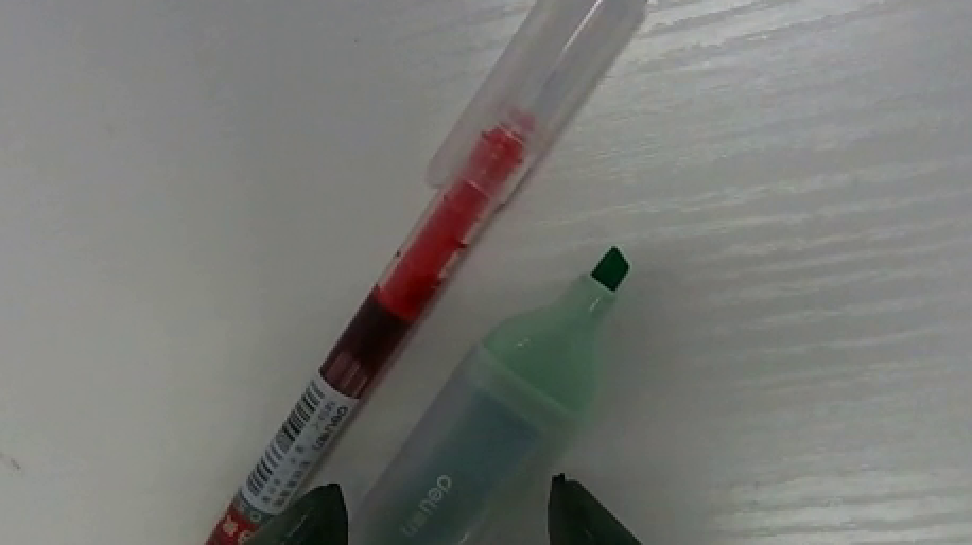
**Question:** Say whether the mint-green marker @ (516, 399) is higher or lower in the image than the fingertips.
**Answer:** The mint-green marker @ (516, 399) is higher in the image.

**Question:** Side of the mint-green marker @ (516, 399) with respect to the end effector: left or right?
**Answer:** Right, judging by the image.

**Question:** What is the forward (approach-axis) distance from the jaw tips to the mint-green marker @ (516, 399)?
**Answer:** I'd say 10 mm.

